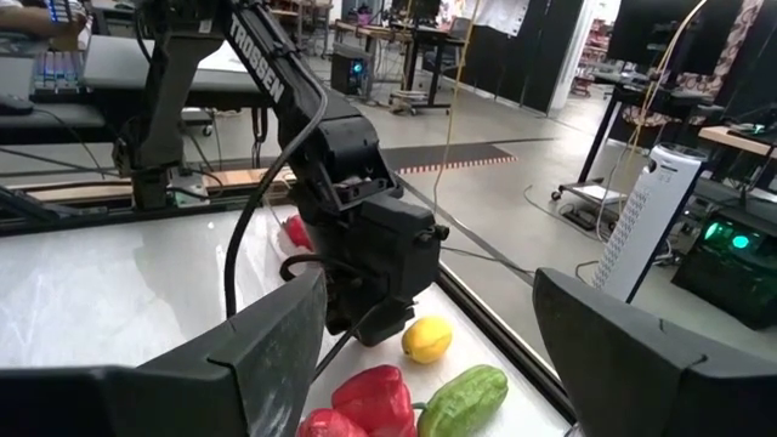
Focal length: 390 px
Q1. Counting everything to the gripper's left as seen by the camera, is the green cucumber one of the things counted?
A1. No

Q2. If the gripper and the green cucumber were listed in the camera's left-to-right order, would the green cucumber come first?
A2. No

